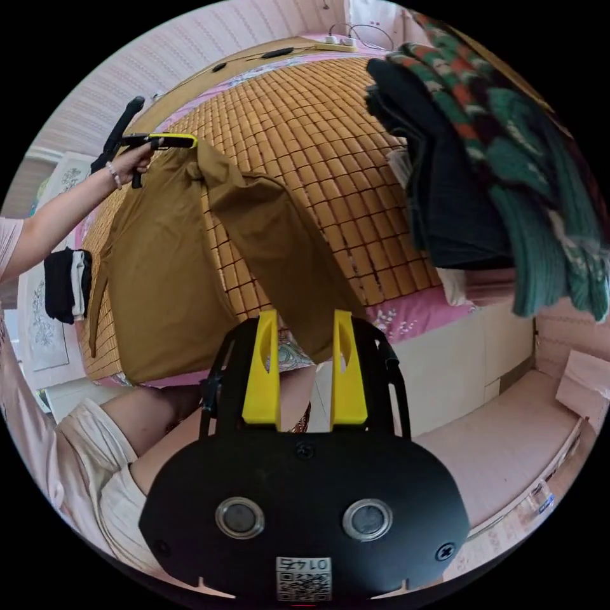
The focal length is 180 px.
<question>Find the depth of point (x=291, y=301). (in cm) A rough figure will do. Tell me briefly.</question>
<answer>Point (x=291, y=301) appears at a camera distance of 22 cm.</answer>
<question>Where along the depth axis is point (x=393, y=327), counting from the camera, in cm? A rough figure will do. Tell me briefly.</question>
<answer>The range from the camera to point (x=393, y=327) is 20 cm.</answer>
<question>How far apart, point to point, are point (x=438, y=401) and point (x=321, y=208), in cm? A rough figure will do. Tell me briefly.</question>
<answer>In the real scene, point (x=438, y=401) and point (x=321, y=208) are separated by 90 cm, point to point.</answer>
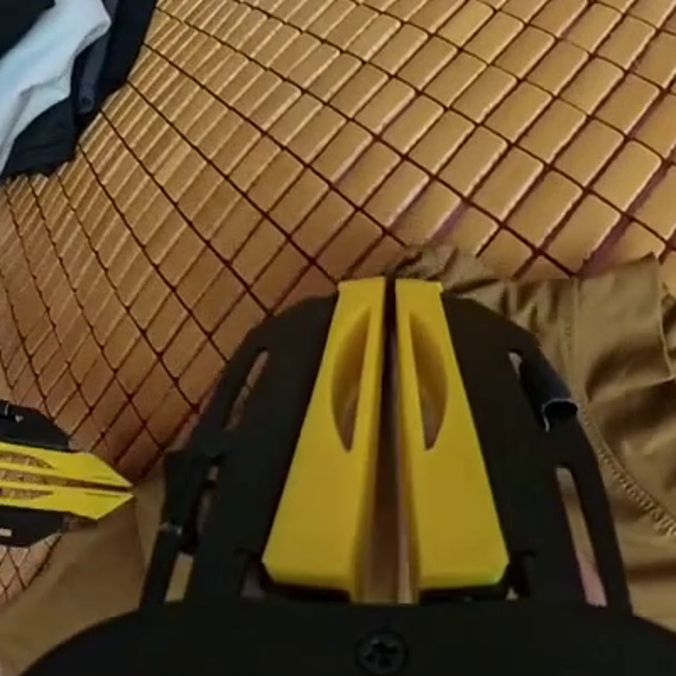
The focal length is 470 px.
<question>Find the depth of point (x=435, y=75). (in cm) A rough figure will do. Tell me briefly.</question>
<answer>Point (x=435, y=75) appears at a camera distance of 23 cm.</answer>
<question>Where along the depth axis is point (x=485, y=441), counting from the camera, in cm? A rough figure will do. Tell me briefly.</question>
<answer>The range from the camera to point (x=485, y=441) is 8 cm.</answer>
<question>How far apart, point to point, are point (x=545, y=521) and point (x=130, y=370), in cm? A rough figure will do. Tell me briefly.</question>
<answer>In the real scene, point (x=545, y=521) and point (x=130, y=370) are separated by 27 cm, point to point.</answer>
